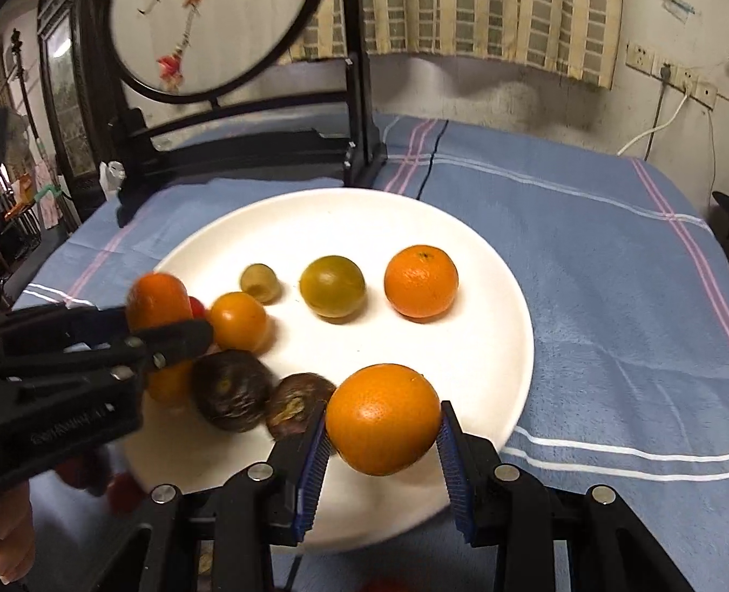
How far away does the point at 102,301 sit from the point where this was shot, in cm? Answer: 25.7 centimeters
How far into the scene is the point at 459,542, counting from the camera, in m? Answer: 0.115 meters
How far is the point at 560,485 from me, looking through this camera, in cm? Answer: 12.4 centimeters
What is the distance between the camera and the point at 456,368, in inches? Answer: 7.0 inches
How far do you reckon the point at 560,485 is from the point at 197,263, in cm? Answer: 28.4 centimeters
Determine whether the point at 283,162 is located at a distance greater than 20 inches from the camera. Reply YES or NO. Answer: NO
